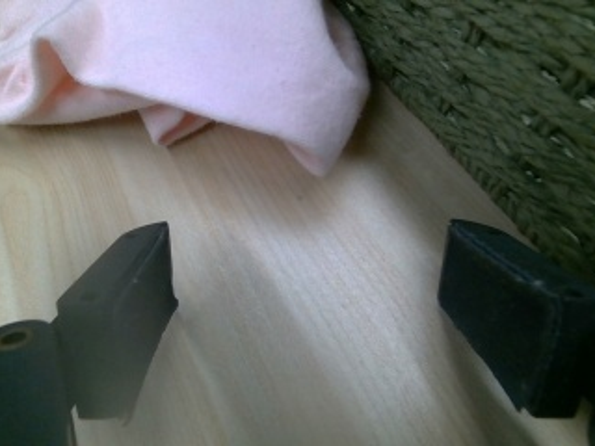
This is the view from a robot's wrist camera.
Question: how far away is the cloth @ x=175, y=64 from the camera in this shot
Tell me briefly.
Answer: The cloth @ x=175, y=64 appears at a camera distance of 4 inches.

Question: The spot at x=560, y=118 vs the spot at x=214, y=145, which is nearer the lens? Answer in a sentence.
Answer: Of the spot at x=560, y=118 and the spot at x=214, y=145, the camera is closer to the spot at x=560, y=118.

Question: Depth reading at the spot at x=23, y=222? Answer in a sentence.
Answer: From where the picture was taken, the spot at x=23, y=222 is about 5 inches away.

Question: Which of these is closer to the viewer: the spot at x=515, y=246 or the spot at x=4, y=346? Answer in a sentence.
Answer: From the camera's viewpoint, the closer of the spot at x=515, y=246 and the spot at x=4, y=346 is the spot at x=4, y=346.

